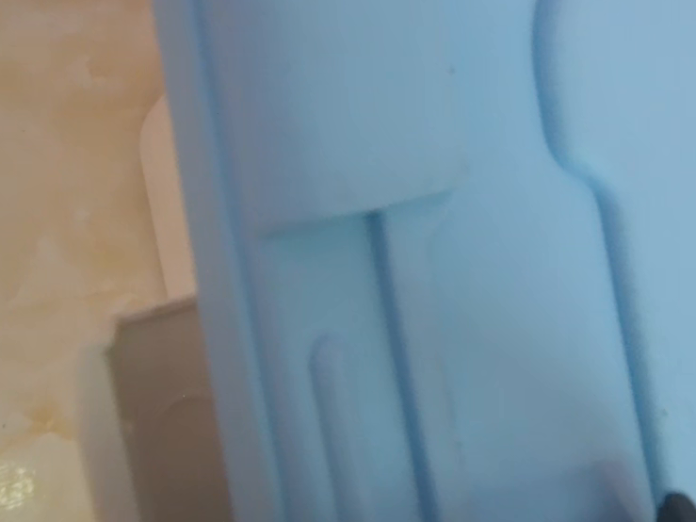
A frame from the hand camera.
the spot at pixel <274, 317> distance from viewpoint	7 cm
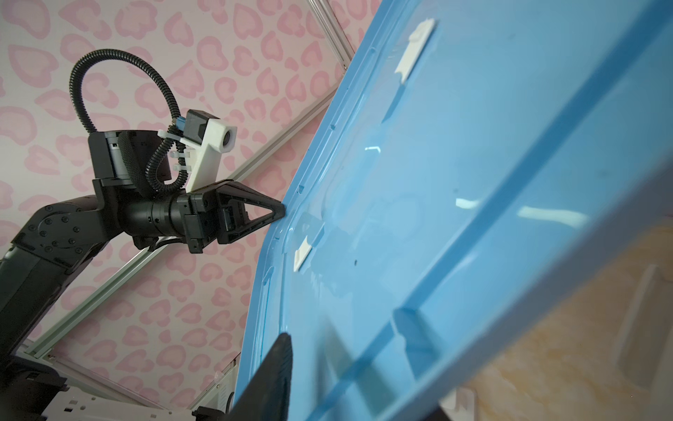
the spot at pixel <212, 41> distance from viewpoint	58 cm
